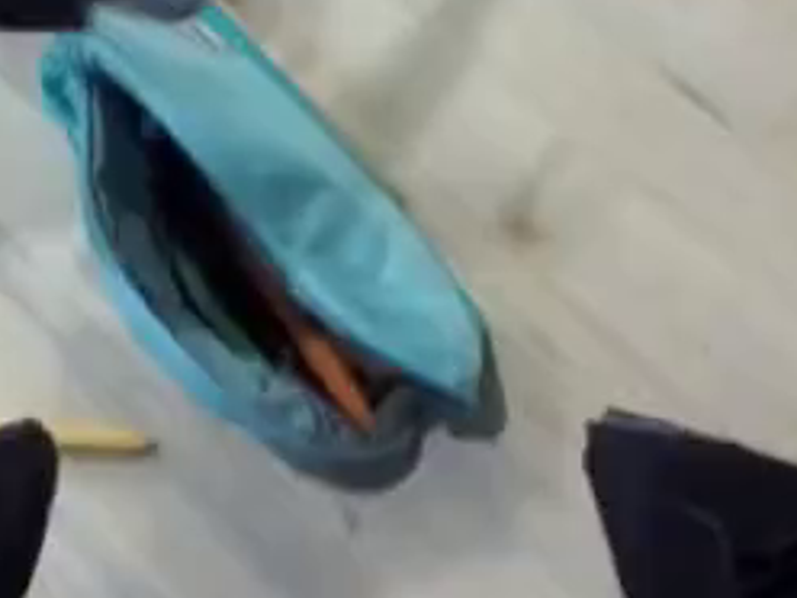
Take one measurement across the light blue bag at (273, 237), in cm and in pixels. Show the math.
Physical size ≈ 9.7 cm
Endpoints: (146, 349), (357, 165)
Size in pixels = sqrt((357 - 146)^2 + (349 - 165)^2) = 280 px
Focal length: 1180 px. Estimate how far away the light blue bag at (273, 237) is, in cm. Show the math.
Depth = focal length * physical size / size in pixels = 1180 * 9.7 / 280 = 40.9 cm
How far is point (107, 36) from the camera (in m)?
0.41
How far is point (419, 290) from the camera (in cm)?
38.3
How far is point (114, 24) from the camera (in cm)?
41.6
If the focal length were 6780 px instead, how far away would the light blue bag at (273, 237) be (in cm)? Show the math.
Depth = focal length * physical size / size in pixels = 6780 * 9.7 / 280 = 234.9 cm
